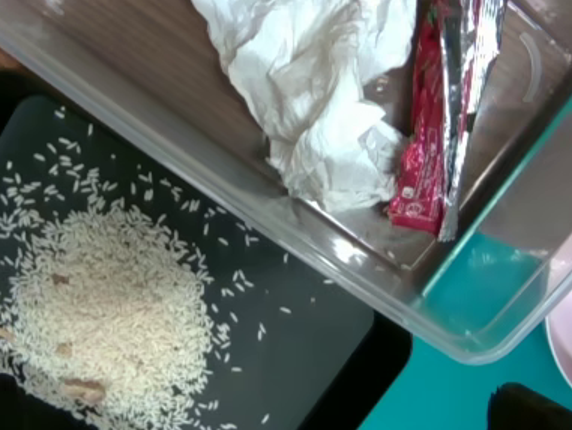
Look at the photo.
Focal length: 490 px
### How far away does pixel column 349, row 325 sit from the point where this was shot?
31 cm.

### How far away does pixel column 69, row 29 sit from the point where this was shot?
26 cm.

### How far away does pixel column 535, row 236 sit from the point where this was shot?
24 cm.

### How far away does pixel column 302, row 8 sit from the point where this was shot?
25 cm.

